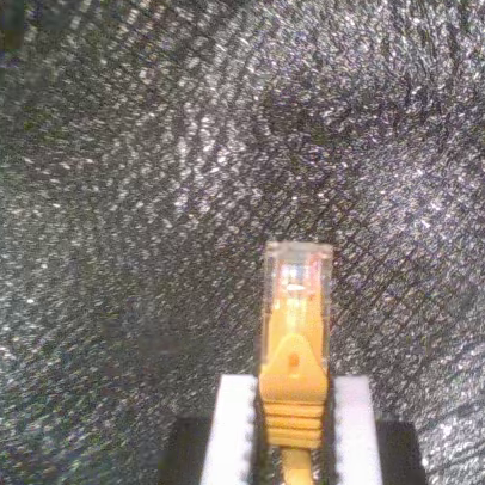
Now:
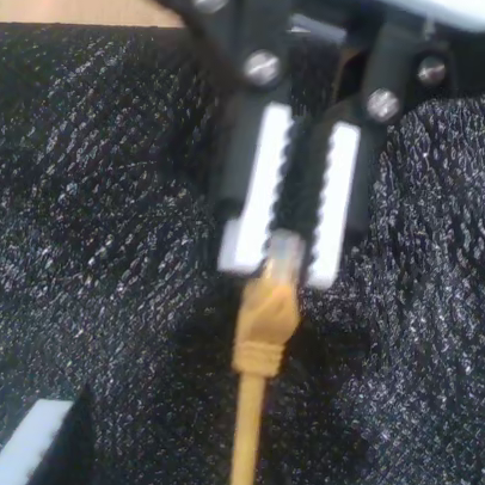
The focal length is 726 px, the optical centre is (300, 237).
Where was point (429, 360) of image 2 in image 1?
out of view
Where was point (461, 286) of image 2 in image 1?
out of view
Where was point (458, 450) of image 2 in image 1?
out of view
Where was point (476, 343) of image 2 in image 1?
out of view
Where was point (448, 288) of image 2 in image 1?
out of view
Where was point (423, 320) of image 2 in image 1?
out of view
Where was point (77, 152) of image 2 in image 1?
out of view
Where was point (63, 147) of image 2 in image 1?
out of view
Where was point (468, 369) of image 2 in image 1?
out of view
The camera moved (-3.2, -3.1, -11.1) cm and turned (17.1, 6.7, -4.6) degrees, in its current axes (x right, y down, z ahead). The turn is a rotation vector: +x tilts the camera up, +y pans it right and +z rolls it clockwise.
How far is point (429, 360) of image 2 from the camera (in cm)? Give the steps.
Same point in image 1: out of view, so can't triangulate
Depth by eye ≈ 46.3 cm
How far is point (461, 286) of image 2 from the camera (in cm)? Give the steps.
Same point in image 1: out of view, so can't triangulate
Depth by eye ≈ 47.5 cm
